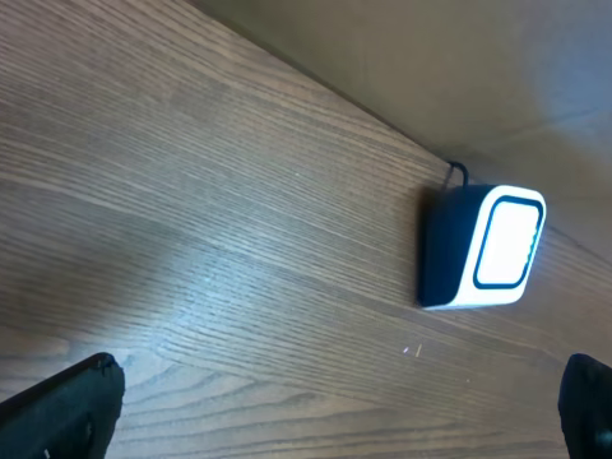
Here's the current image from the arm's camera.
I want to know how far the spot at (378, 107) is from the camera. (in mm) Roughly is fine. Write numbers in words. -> Three hundred eighty-seven millimetres
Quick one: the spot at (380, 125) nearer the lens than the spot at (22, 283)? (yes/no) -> No
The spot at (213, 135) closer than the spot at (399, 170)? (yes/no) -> Yes
